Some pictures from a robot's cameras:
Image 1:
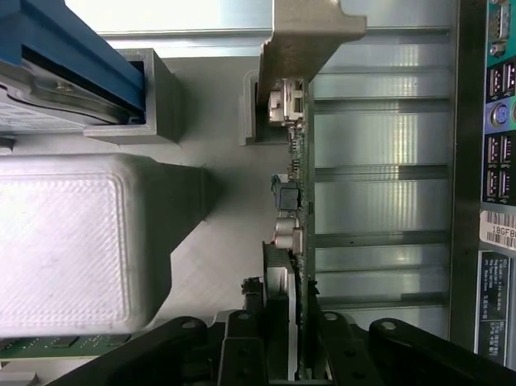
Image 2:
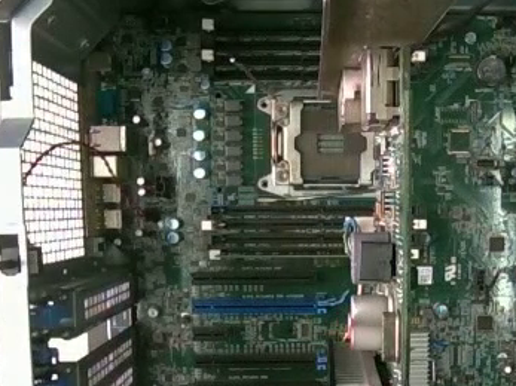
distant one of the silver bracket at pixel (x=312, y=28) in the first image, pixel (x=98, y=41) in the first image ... pixel (x=98, y=41) in the first image
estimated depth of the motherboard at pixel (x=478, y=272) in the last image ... 40.8 cm
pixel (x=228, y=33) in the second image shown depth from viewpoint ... 42.6 cm
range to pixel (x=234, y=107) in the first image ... 18.4 cm
